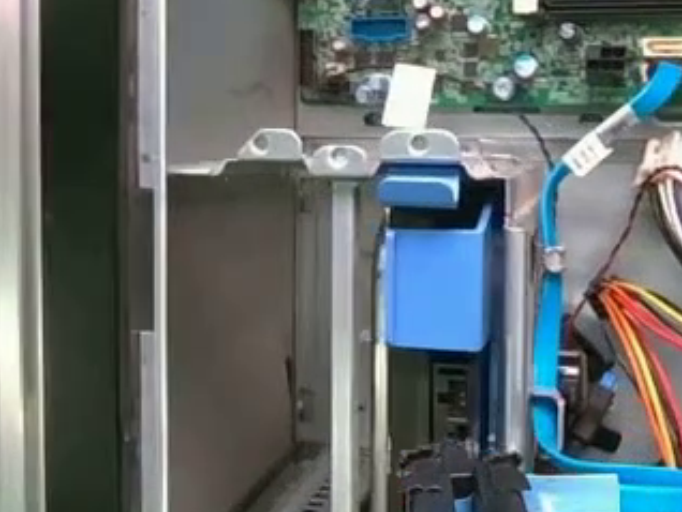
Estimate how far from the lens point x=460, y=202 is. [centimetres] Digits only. 18.7
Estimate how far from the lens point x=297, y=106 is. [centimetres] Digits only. 34.1
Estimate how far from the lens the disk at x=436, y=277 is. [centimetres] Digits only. 18.6
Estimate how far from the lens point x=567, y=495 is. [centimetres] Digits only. 16.6
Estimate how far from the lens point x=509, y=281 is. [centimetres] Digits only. 19.2
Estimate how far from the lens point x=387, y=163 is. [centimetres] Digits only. 18.7
